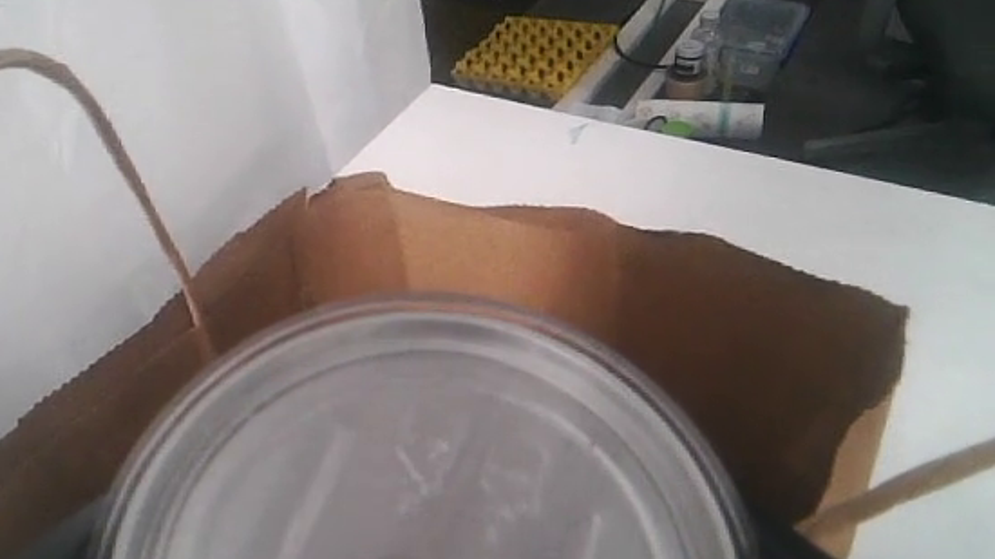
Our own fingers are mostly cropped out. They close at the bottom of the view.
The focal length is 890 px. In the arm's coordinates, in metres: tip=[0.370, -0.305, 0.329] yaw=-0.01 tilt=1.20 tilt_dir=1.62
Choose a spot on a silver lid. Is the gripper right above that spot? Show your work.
Silver lid: pixel (426, 556)
Spot straight below the gripper: below the image
Error right in the image ~ 0.003 m
Error up in the image ~ -0.015 m (measured in the arm's xy plane; from this camera angle, the point appears above the landing spot)
Image right, in the arm's axes = (cos(yaw), sin(yaw)) = (cos(-0.01), sin(-0.01)) = (1.000, -0.010)
Image up, in the arm's axes = (-sin(yaw), cos(yaw)) = (0.010, 1.000)
Move = error right * image right + error up * image up = 0.003 * (1.000, -0.010) + (-0.015) * (0.010, 1.000) = (0.003, -0.015) m
New position = tip + move = (0.370, -0.305) + (0.003, -0.015) = (0.373, -0.320) m
Distance to move = sqrt(0.003**2 + (-0.015)**2) = 0.015 m
Lined up (within 0.02 m)? 0.015 < 0.02, so yes
